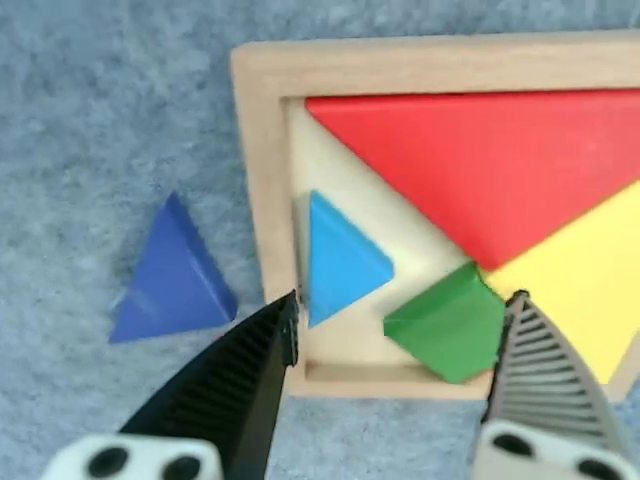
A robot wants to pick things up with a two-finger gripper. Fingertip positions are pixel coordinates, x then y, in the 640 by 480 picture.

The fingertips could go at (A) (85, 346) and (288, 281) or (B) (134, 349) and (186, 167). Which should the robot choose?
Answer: B

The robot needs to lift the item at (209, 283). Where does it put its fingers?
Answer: [[100, 249], [261, 325]]

